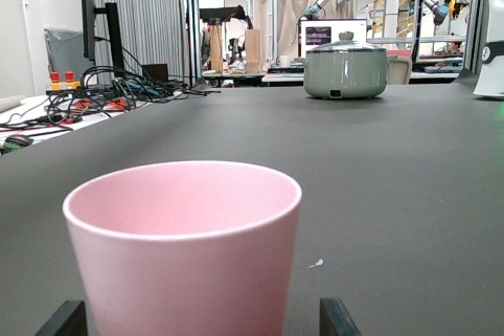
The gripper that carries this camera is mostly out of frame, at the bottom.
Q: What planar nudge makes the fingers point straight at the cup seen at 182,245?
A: 0.1 centimeters to the left; 5.1 centimeters up
